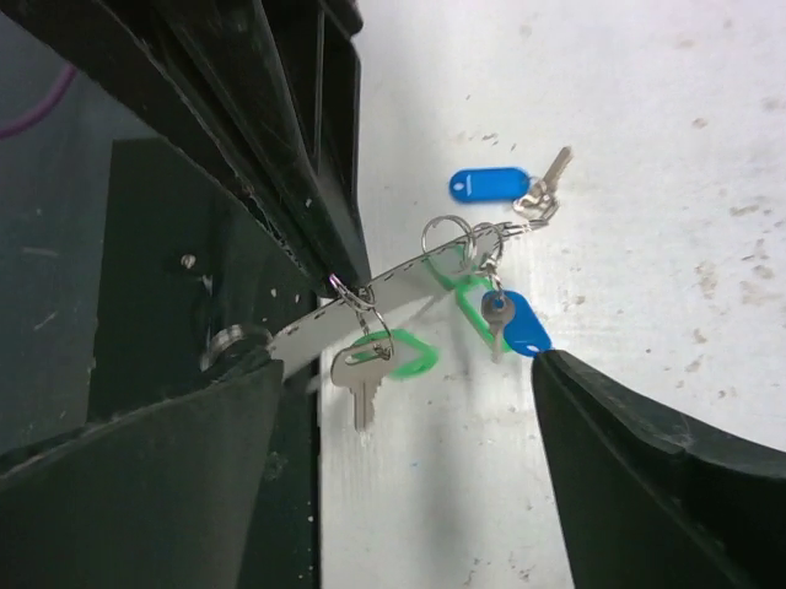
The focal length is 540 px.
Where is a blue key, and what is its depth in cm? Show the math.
Location: (482, 184)
Opposite edges: (449, 187), (529, 182)
Span in pixels = sqrt((529 - 449)^2 + (187 - 182)^2) = 80 px
True span ≈ 4.8 cm
Depth = focal length * true span / span in pixels = 540 * 4.8 / 80 = 32.4 cm
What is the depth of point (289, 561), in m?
0.28
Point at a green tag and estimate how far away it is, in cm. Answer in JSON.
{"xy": [416, 367], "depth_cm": 30.1}
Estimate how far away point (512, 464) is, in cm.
28.8
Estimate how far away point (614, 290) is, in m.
0.31
